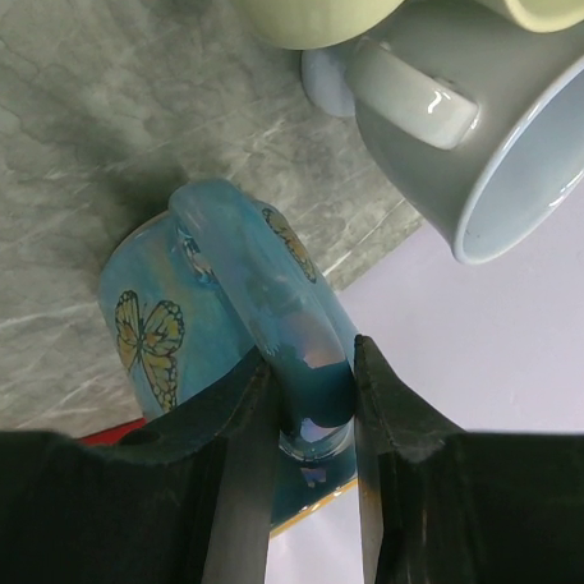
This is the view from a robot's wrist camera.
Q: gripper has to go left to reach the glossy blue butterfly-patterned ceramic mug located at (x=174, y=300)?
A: yes
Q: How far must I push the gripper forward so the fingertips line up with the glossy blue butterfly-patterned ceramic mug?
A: 18 millimetres
